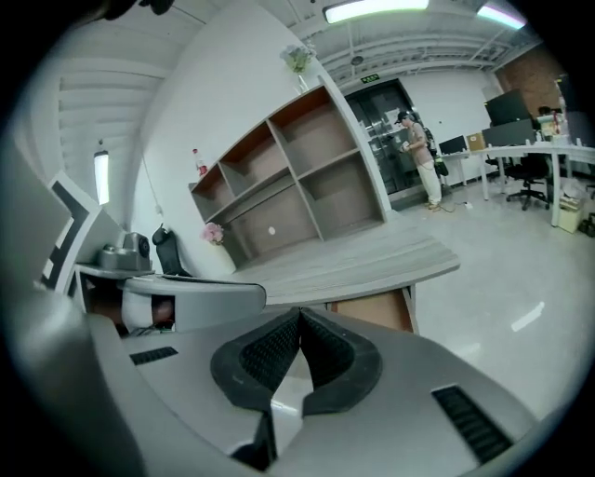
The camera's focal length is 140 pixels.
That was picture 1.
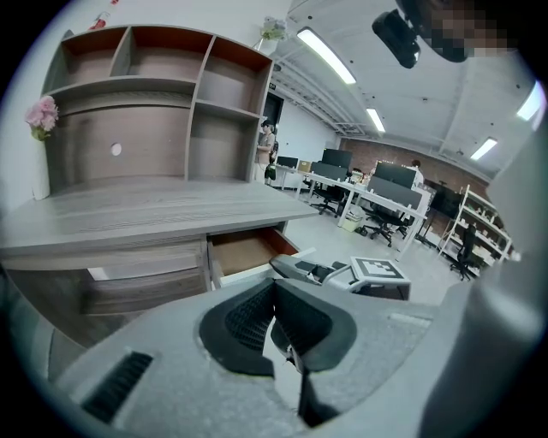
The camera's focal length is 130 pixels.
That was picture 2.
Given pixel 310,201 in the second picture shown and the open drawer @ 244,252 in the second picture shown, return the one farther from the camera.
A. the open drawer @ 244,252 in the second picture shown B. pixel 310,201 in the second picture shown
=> B. pixel 310,201 in the second picture shown
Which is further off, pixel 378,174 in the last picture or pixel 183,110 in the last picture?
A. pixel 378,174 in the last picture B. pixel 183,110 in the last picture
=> A. pixel 378,174 in the last picture
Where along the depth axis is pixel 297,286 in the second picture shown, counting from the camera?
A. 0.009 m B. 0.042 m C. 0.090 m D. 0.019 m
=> C. 0.090 m
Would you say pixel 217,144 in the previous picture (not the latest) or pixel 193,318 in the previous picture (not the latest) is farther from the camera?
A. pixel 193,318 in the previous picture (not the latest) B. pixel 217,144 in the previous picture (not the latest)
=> B. pixel 217,144 in the previous picture (not the latest)
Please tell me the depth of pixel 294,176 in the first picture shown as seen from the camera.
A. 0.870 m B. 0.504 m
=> B. 0.504 m
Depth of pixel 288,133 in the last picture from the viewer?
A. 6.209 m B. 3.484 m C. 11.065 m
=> B. 3.484 m
